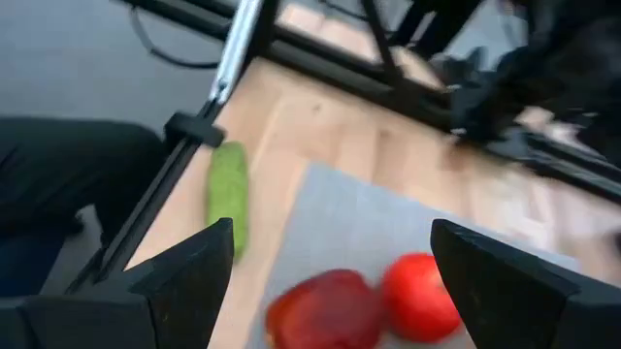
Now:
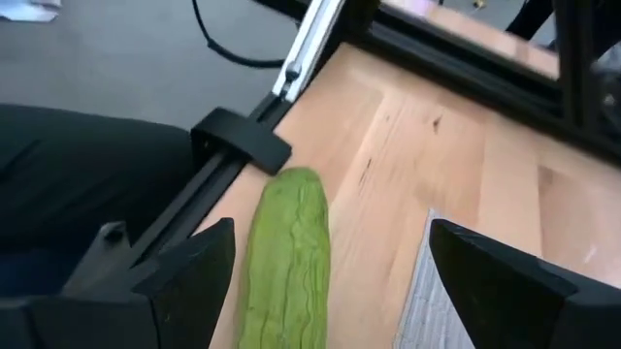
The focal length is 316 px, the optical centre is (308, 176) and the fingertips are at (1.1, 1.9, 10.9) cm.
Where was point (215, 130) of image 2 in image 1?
[179, 126]
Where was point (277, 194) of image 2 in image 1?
[220, 157]
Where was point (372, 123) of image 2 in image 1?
[275, 112]
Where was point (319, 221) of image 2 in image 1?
[244, 169]
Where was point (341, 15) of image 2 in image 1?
[251, 40]
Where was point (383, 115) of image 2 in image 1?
[283, 106]
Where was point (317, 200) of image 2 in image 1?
[241, 157]
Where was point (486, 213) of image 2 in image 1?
[343, 160]
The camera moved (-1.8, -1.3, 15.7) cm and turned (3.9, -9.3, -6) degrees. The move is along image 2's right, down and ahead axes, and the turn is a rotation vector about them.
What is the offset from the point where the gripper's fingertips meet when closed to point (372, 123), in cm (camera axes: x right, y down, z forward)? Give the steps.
In image 1: (275, 112)
Lens distortion: small
Corrected for the turn = (275, 112) rotated by (-3.9, 9.3, 6) degrees = (332, 134)
Parallax in x = 332 - 372 = -40 px
Pixels from centre = 332 - 308 = 24 px
Depth = (focal length * move right - pixels from centre * move ahead) / parallax = (316 * (-1.8) - 24 * 15.7) / (-40) = (-568.8 - 376.8) / (-40) = -945.6 / (-40) = 23.6 cm
Right of the camera = (x - centre x) * depth / focal length = (372 - 308) * 23.6 / 316 = 4.8 cm
Down from the camera = (y - centre y) * depth / focal length = (123 - 176) * 23.6 / 316 = -4.0 cm
From the fingertips = (right, down, depth) - fingertips = (4.8, -4.0, 23.6) - (1.1, 1.9, 10.9) = (3.7, -5.9, 12.7) cm
Between the fingers? no
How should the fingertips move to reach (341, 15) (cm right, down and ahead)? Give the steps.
In image 1: (251, 40)
Lens distortion: small
Corrected for the turn = (251, 40) rotated by (-3.9, 9.3, 6) degrees = (316, 64)
Parallax in y = 64 - 15 = 49 px
Pixels from centre = 64 - 176 = -112 px
Depth = (focal length * move down - pixels from centre * move ahead) / parallax = (316 * (-1.3) - (-112) * 15.7) / 49 = (-410.8 - (-1758.4)) / 49 = 1347.6 / 49 = 27.5 cm
Right of the camera = (x - centre x) * depth / focal length = (341 - 308) * 27.5 / 316 = 2.9 cm
Down from the camera = (y - centre y) * depth / focal length = (15 - 176) * 27.5 / 316 = -14.0 cm
From the fingertips = (right, down, depth) - fingertips = (2.9, -14.0, 27.5) - (1.1, 1.9, 10.9) = (1.8, -15.9, 16.6) cm
Between the fingers? no
